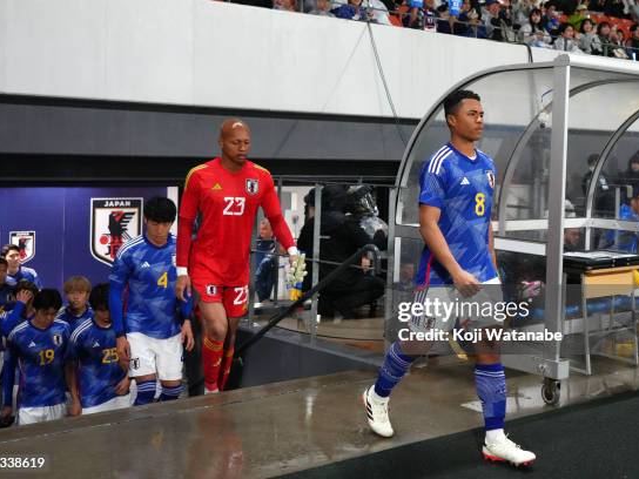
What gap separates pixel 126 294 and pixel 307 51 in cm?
643

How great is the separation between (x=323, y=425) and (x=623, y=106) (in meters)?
3.29

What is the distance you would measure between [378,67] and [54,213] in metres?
4.74

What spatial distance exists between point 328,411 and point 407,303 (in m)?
0.88

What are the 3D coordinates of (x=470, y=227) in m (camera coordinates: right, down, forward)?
(0.70, -0.06, 3.98)

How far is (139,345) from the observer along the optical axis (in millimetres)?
5504

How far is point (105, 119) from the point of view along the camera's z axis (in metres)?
9.73

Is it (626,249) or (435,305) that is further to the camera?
(626,249)

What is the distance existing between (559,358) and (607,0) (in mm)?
13789

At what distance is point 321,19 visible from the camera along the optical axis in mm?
11312

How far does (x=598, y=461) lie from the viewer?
3.96 metres

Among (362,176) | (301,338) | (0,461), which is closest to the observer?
(0,461)

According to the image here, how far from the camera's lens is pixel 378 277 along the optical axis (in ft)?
25.3

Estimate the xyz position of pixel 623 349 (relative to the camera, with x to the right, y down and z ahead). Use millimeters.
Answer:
(2204, 797, 6246)

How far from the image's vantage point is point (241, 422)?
176 inches

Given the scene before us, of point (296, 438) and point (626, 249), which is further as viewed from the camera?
point (626, 249)

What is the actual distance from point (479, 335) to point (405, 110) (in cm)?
873

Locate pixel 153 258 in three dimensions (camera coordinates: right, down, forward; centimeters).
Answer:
(-105, 12, 545)

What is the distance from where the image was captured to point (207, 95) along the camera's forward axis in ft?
34.2

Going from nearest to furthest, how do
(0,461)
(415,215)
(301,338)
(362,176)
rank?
(0,461) → (415,215) → (301,338) → (362,176)

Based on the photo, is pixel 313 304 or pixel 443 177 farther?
pixel 313 304

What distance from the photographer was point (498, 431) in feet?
12.9

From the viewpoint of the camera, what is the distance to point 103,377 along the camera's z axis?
20.9ft
